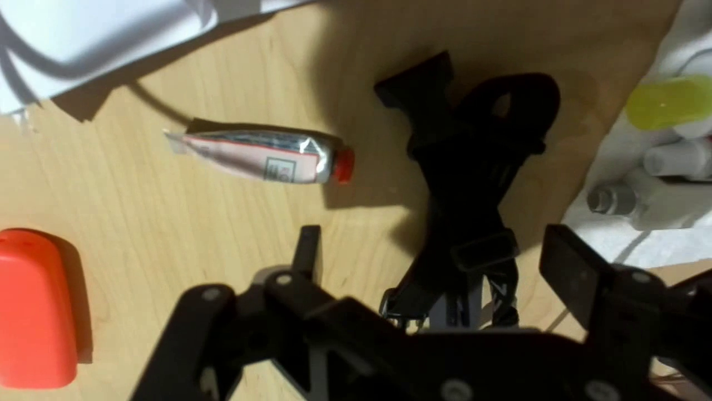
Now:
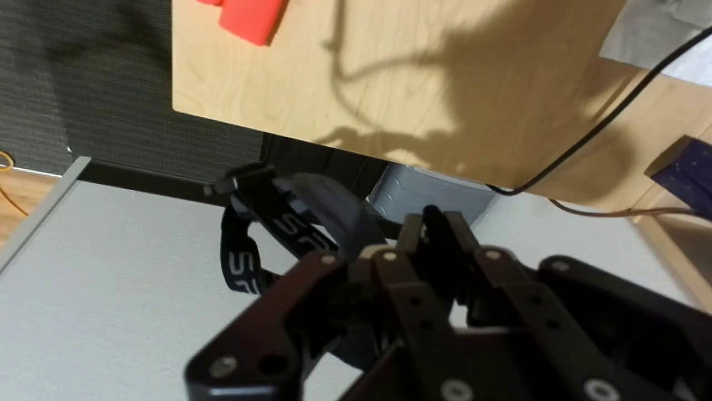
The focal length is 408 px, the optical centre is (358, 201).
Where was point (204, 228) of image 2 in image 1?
hidden
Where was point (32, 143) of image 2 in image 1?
out of view
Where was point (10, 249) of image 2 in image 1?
out of view
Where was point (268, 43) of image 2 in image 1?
[87, 359]
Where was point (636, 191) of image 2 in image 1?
hidden
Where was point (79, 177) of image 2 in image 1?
hidden
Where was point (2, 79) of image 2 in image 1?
out of view
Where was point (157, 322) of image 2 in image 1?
out of view
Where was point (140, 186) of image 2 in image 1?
hidden
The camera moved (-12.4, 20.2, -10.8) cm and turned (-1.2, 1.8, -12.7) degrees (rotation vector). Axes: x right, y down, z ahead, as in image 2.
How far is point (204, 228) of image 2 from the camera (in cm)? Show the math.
Same point in image 1: hidden, so can't triangulate
Estimated depth ≈ 130.5 cm
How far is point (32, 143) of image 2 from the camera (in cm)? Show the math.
Same point in image 1: out of view, so can't triangulate
Estimated depth ≈ 132.6 cm
